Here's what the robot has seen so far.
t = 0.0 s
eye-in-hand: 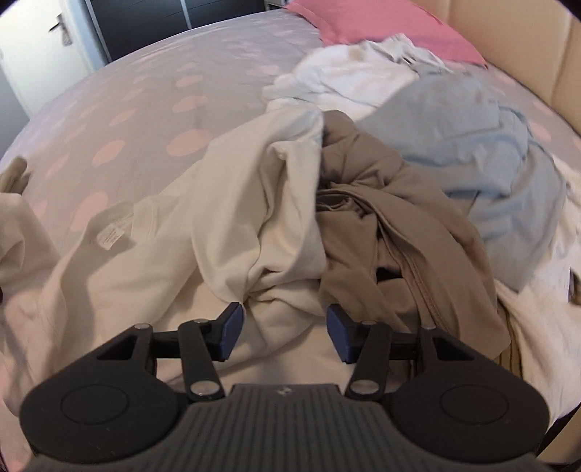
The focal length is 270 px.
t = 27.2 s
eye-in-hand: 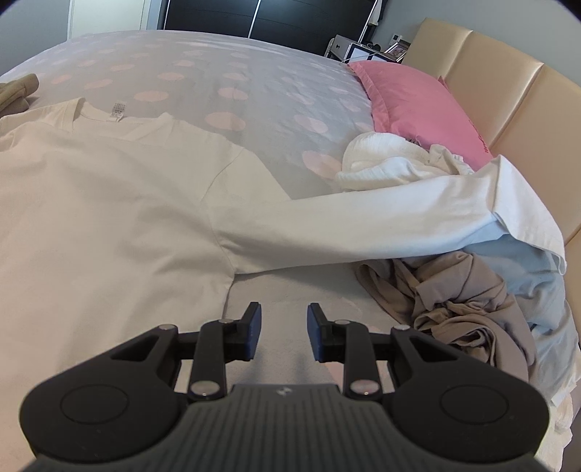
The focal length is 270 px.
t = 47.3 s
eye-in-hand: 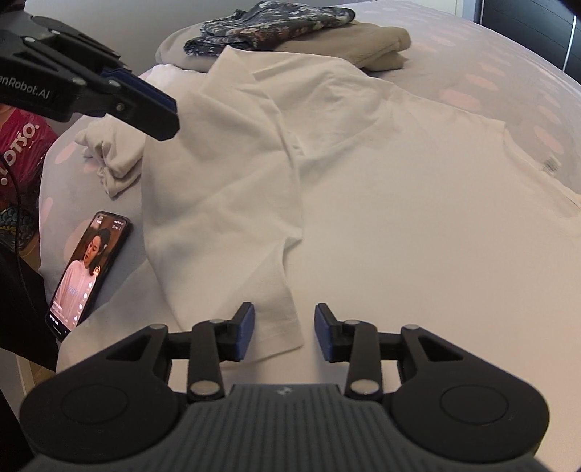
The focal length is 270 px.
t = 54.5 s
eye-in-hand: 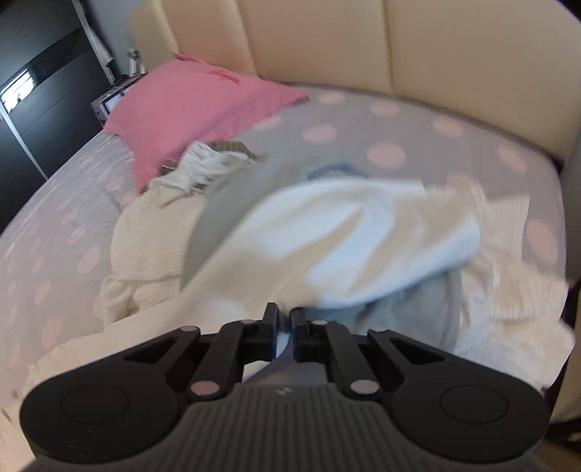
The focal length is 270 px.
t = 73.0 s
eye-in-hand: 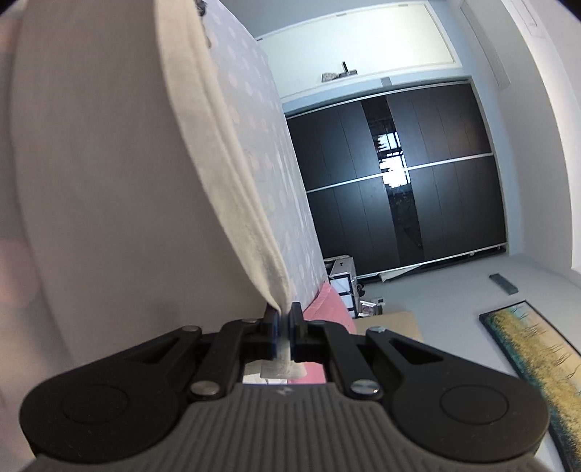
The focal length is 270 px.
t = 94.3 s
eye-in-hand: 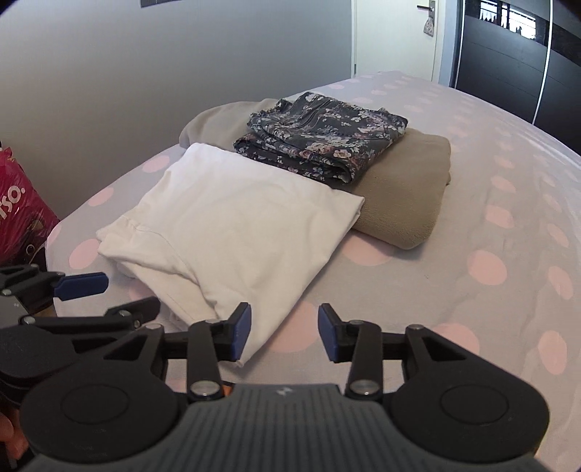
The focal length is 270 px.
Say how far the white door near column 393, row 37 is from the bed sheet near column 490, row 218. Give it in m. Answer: About 2.264m apart.
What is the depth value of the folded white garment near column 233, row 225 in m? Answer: 0.335m, roughly.
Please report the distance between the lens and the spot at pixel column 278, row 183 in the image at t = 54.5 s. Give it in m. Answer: Around 0.236m.
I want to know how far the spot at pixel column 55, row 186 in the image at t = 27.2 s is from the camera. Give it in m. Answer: The depth is 0.242m.
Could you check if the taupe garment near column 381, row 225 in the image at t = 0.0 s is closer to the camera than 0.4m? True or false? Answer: true
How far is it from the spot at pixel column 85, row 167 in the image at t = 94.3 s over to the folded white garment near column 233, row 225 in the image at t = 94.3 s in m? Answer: I get 1.230m.
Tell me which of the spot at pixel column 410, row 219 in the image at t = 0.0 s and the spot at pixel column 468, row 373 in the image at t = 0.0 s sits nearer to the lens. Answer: the spot at pixel column 468, row 373 in the image at t = 0.0 s
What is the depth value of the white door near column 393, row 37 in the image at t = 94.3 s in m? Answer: Estimated at 1.700m.
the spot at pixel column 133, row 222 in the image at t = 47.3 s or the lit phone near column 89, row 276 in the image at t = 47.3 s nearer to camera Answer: The lit phone near column 89, row 276 in the image at t = 47.3 s is closer to the camera.
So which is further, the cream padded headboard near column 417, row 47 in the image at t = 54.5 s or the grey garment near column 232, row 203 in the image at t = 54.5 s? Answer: The farther one is the cream padded headboard.
